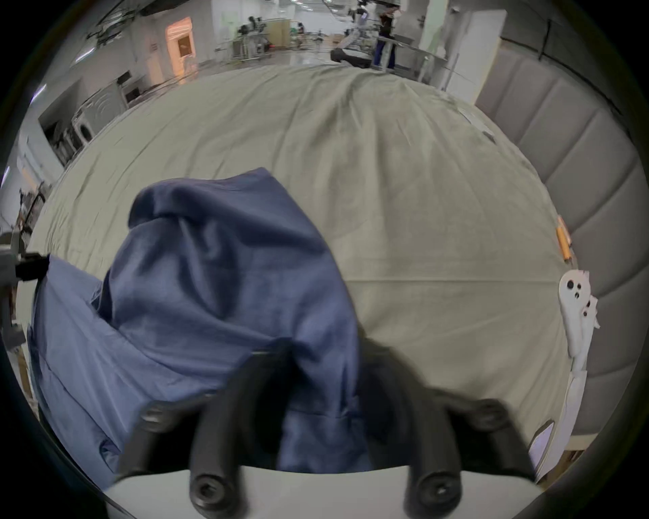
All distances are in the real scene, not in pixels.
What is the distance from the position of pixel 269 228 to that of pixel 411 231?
106mm

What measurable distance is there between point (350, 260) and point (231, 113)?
0.949 ft

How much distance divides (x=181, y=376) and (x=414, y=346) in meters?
0.15

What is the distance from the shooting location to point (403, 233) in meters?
0.14

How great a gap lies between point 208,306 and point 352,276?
0.10m

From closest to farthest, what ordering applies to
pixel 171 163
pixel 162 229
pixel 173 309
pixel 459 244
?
pixel 173 309 < pixel 162 229 < pixel 459 244 < pixel 171 163

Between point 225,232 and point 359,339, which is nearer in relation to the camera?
point 359,339

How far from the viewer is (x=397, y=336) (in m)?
0.11

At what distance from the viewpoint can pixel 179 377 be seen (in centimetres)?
8.8

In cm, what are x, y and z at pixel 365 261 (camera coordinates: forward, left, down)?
(12.7, -2.8, 0.1)

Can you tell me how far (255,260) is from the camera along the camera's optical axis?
0.406ft

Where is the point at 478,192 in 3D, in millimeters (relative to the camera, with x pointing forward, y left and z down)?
(175, -187, -81)

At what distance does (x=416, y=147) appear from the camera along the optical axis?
0.20m

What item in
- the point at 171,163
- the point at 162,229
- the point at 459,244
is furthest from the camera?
the point at 171,163

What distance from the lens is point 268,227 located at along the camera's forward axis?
123mm

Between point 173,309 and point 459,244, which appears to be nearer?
point 173,309

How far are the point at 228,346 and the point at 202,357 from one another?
0.02 m

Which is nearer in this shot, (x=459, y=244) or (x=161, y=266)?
(x=161, y=266)

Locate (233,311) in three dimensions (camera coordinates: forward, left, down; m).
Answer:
(0.108, 0.057, 0.032)

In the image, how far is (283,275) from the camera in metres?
0.12

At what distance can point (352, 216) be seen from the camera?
0.14m

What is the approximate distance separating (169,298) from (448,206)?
0.793 feet

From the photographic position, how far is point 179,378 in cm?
8.8
